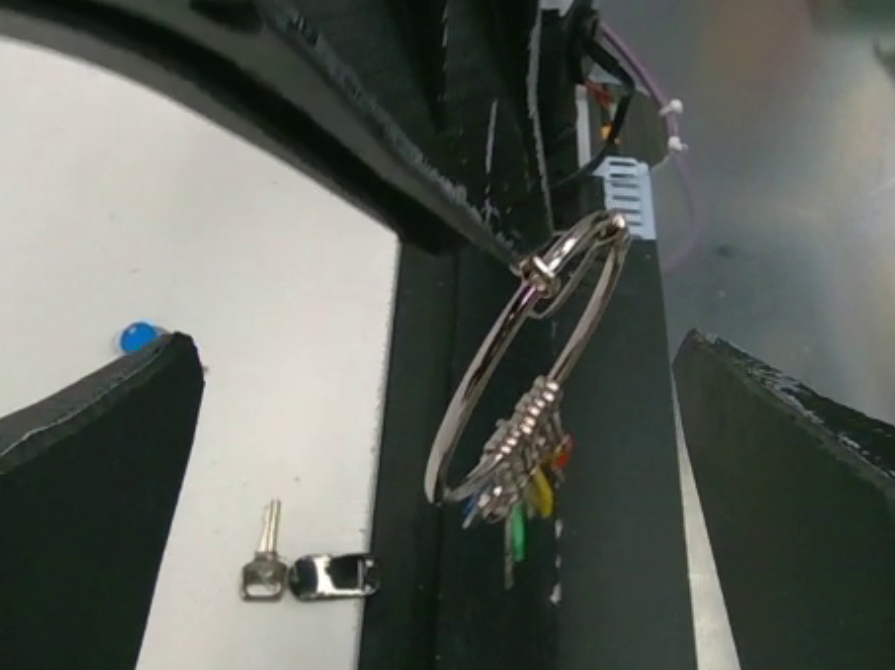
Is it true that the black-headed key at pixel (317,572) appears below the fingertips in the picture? Yes.
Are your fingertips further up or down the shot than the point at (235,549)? The fingertips are further up in the shot.
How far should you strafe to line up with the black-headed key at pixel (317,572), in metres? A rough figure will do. For the black-headed key at pixel (317,572): 0.07 m to the left.
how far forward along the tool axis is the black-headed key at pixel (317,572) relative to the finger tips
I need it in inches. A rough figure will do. Close to 3 in.
